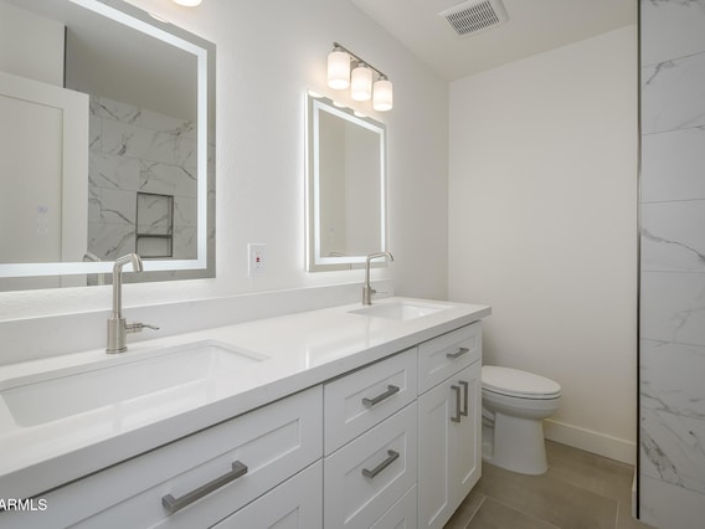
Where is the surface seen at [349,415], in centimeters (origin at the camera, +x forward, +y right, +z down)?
(94, -1, 38)

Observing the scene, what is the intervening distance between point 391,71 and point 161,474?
2151 millimetres

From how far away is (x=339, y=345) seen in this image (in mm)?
1003

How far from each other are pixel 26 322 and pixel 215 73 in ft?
3.01

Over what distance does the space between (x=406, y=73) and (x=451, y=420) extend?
1928mm

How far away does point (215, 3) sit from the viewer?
4.13 feet

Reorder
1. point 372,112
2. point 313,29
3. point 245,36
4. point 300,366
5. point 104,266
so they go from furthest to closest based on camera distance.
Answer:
point 372,112 > point 313,29 > point 245,36 > point 104,266 > point 300,366

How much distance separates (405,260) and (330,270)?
0.67 meters

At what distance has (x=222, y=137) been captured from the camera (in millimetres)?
1285

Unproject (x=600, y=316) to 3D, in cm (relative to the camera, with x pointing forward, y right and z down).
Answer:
(212, 143, 30)

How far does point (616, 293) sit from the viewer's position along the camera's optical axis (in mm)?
2063

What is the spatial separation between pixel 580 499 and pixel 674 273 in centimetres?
111

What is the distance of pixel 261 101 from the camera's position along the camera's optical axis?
1410 mm

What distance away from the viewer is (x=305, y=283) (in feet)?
5.26

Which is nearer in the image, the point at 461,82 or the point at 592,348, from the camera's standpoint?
the point at 592,348

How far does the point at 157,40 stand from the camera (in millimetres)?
1132

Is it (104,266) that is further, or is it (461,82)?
(461,82)

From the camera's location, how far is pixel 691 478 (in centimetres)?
149

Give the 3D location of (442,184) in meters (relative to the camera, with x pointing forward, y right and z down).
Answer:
(2.62, 0.64, -0.57)

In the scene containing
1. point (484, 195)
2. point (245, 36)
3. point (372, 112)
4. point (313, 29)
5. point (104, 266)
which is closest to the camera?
point (104, 266)

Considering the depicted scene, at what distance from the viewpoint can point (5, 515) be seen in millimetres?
444

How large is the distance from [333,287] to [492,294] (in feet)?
4.34
